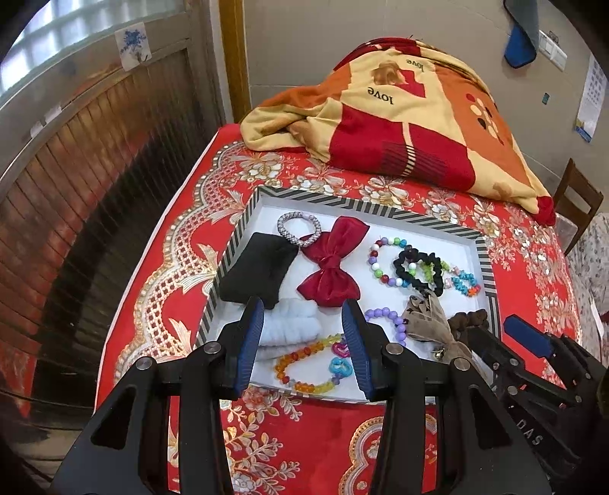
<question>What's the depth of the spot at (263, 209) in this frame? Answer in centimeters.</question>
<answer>31.5 centimeters</answer>
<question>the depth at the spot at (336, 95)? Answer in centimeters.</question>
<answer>35.5 centimeters</answer>
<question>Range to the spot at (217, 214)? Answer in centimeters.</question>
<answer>31.6 centimeters</answer>
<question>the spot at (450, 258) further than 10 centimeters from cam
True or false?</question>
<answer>true</answer>
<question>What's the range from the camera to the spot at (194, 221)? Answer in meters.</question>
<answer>0.308 meters</answer>
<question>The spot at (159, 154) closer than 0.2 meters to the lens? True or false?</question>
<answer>false</answer>
